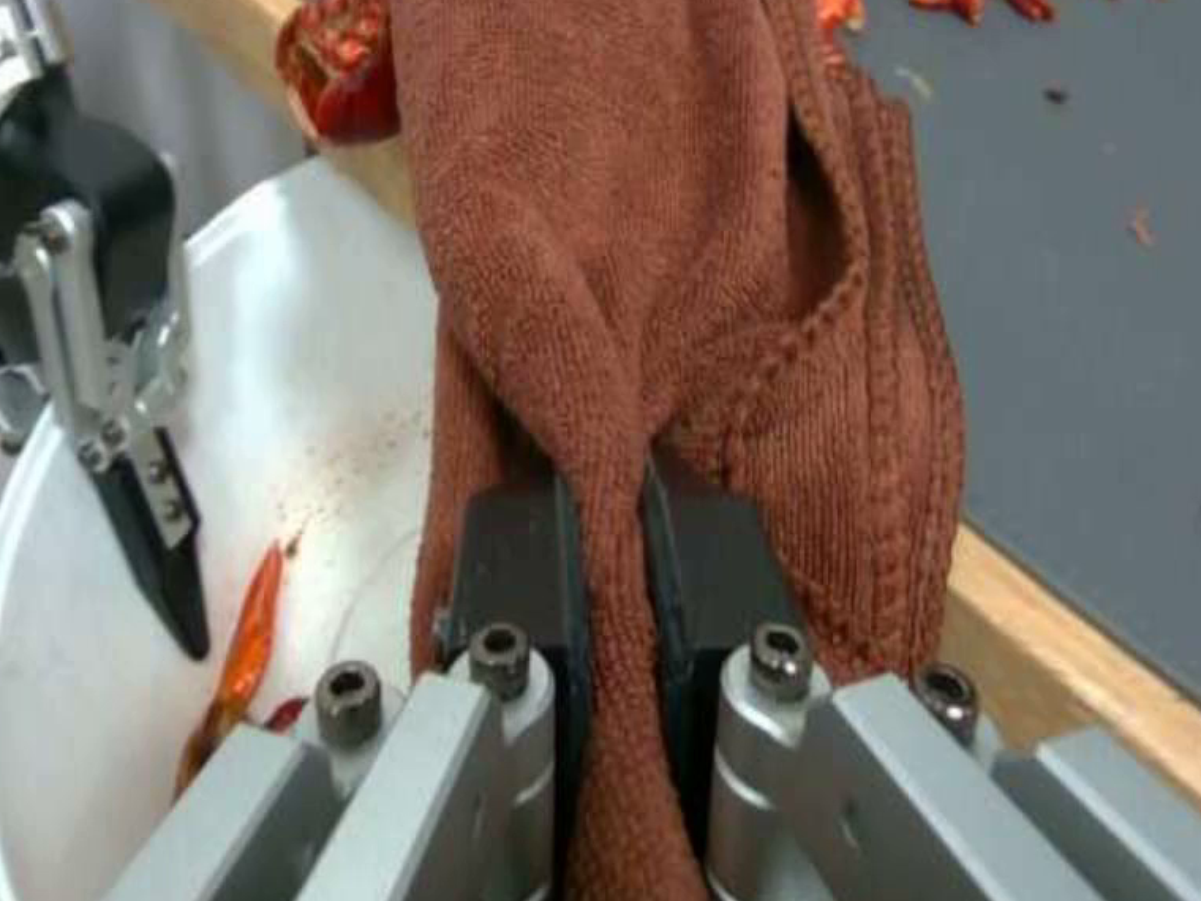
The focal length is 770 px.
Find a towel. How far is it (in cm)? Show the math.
Pixel: (656, 177)
Edges: (434, 431), (961, 404)
Size in pixels = √((961 − 434)² + (431 − 404)²) = 528 px
Physical size ≈ 10.0 cm
Distance = focal length × physical size / size in pixels = 770 × 10.0 / 528 = 14.6 cm
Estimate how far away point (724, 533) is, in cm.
10.5
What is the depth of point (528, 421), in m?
0.123
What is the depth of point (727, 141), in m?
0.150
